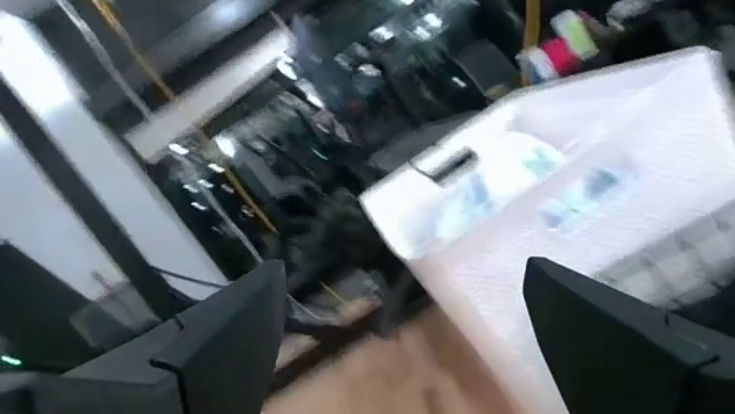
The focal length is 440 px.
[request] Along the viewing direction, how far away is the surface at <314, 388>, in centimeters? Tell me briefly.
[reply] Estimated at 74.1 cm.
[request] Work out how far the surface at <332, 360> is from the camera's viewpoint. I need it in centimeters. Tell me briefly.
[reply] 79.2 cm or so.
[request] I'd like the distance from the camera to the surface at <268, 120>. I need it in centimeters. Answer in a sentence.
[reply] The surface at <268, 120> sits about 369.4 cm away.
